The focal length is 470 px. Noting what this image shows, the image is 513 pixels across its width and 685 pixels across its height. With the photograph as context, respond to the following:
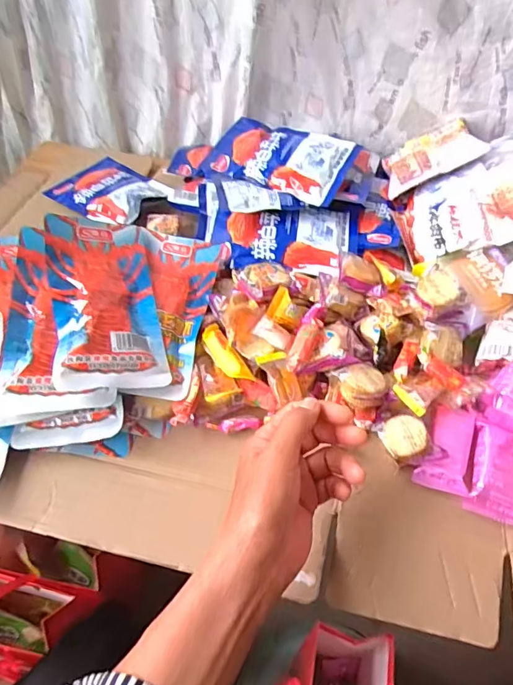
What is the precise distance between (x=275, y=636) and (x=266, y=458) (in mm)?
577

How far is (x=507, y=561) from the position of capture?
382 millimetres

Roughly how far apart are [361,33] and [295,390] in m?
0.455

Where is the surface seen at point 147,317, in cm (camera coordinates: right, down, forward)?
(-10.6, -2.4, 45.2)

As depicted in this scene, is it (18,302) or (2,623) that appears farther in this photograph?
(2,623)

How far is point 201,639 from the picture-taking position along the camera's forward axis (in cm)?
26.6

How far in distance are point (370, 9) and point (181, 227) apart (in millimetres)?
342

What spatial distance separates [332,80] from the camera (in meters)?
0.626

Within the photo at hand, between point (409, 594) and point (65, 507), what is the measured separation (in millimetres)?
296

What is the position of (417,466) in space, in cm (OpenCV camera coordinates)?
(14.3, 11.0, 41.5)

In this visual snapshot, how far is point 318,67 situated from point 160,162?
0.274 meters

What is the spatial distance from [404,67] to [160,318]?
456mm

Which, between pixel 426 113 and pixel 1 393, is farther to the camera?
pixel 426 113

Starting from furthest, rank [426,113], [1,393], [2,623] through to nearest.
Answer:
[426,113] > [2,623] > [1,393]

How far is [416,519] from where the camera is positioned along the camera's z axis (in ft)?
1.297

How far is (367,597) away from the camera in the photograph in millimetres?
380

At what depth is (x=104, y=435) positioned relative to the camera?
0.412m

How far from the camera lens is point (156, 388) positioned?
42.6 cm

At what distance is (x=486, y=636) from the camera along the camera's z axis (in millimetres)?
367

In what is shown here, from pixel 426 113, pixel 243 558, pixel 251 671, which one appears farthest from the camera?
pixel 251 671

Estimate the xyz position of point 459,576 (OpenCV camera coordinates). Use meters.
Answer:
(0.166, 0.191, 0.383)

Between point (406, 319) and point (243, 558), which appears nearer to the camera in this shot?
point (243, 558)

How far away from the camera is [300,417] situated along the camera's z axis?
322 millimetres
